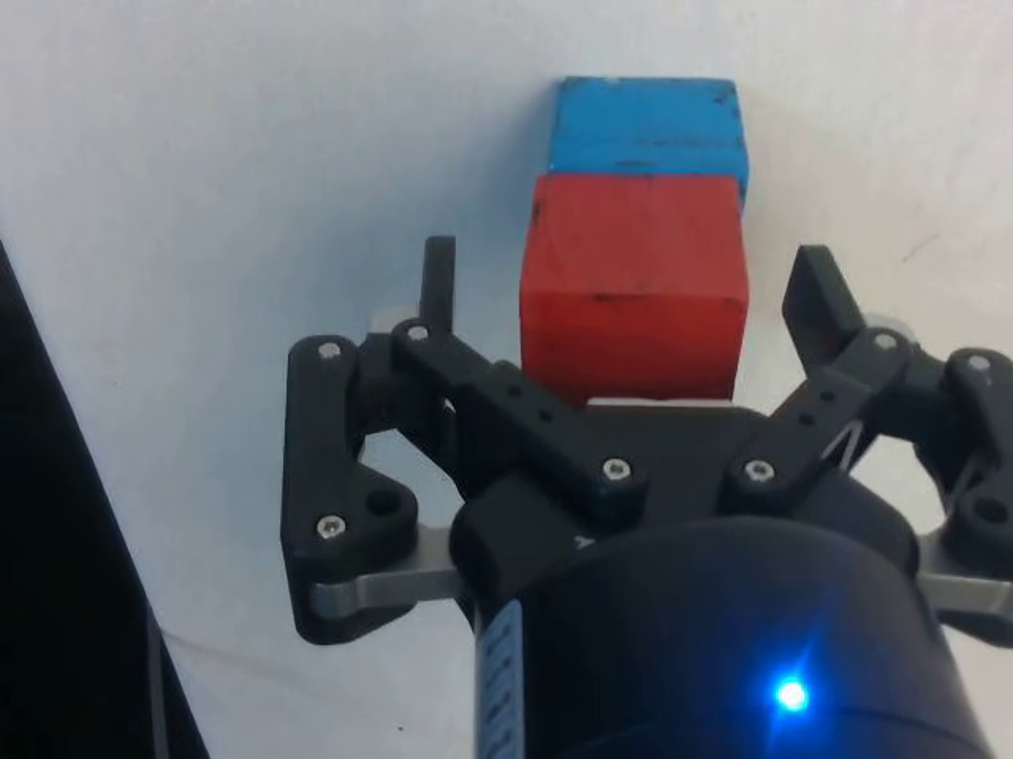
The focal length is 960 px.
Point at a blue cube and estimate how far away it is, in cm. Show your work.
Location: (641, 127)
Opposite edges: (556, 114), (745, 140)
Size in pixels = √((745 - 556)² + (140 - 114)²) = 191 px
True size ≈ 4.9 cm
Depth = focal length · true size / size in pixels = 960 · 4.9 / 191 = 24.6 cm
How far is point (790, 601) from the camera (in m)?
0.11
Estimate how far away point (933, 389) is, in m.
0.17
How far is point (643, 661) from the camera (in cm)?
10.5
